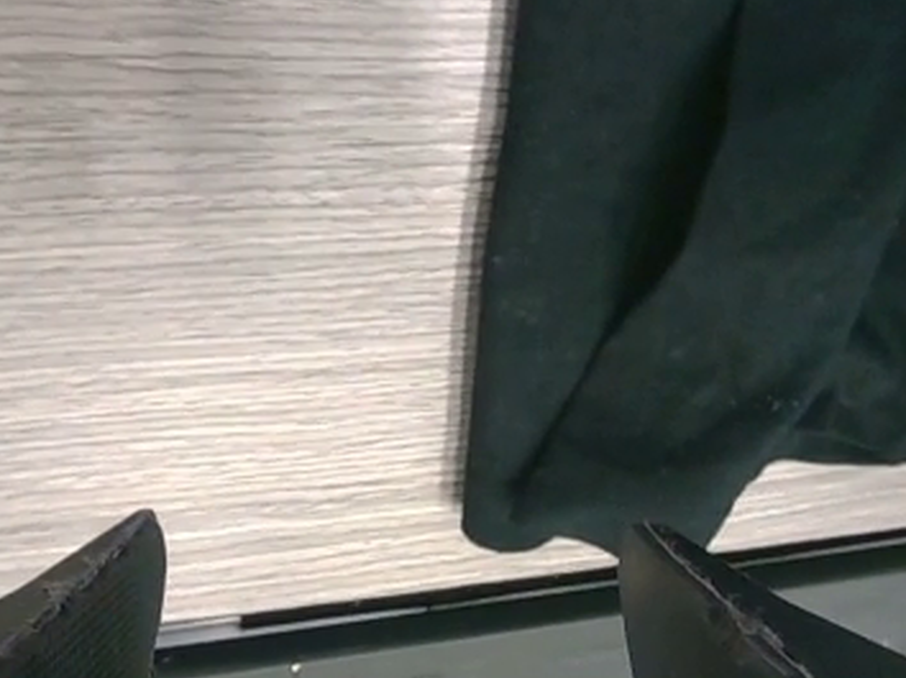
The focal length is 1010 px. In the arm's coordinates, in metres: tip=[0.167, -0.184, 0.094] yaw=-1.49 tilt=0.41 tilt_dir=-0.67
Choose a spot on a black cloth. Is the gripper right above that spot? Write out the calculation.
Black cloth: at (866, 62)
Spot straight below the gripper: (289, 295)
Error right in the image ≈ 0.128 m
Error up in the image ≈ 0.044 m
Image right, in the arm's axes = (cos(yaw), sin(yaw)) = (cos(-1.49), sin(-1.49)) = (0.081, -0.997)
Image up, in the arm's axes = (-sin(yaw), cos(yaw)) = (0.997, 0.081)
Move = error right × image right + error up × image up = 0.128 × (0.081, -0.997) + 0.044 × (0.997, 0.081) = (0.054, -0.124) m
New position = tip + move = (0.167, -0.184) + (0.054, -0.124) = (0.221, -0.308) m
Length of the move = √(0.054² + (-0.124)²) = 0.135 m
Lined up (within 0.02 m)? 0.135 ≥ 0.02, so no
